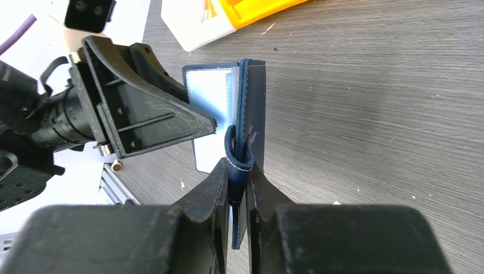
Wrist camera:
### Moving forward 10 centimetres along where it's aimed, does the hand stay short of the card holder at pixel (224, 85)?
no

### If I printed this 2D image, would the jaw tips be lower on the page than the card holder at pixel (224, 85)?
yes

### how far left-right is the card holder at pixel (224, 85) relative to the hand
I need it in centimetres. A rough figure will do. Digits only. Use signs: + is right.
-1

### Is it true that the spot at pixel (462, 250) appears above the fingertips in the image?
no

